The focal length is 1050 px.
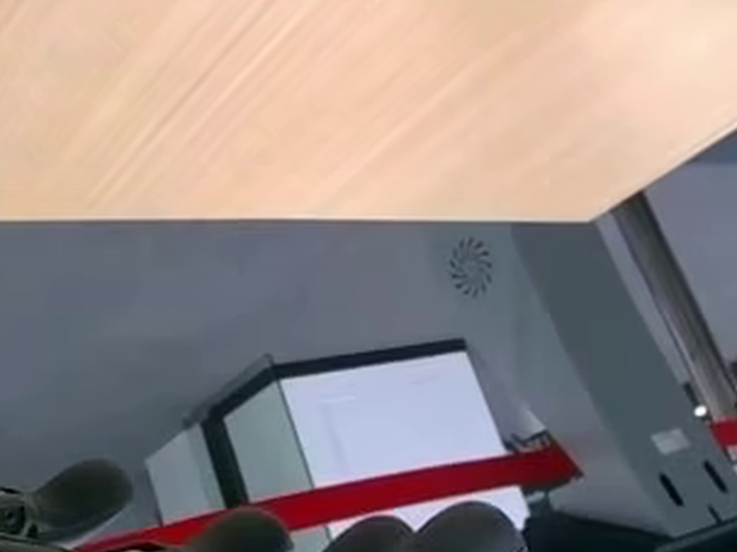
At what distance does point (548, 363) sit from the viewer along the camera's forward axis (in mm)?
1559

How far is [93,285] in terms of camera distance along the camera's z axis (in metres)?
2.552

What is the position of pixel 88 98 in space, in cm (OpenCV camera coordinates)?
(-10.8, -6.8, 39.4)

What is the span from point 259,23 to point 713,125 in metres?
0.377

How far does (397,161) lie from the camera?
0.557 metres

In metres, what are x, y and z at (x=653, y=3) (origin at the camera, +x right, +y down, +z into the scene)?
(0.128, -0.124, 0.494)

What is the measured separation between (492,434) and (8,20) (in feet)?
12.603

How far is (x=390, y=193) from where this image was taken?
59.1 centimetres

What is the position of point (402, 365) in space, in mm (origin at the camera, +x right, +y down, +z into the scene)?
(116, 339, 3977)

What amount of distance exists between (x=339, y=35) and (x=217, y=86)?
2.07 inches

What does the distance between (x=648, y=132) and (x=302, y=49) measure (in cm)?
30.0

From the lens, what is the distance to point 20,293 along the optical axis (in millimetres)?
2445

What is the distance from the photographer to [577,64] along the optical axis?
523 mm

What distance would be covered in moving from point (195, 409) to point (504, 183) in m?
3.284

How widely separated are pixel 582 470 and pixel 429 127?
3.554ft

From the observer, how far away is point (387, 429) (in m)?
3.808

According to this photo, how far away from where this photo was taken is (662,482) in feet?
4.793

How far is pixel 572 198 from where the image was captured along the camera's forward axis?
2.319 feet
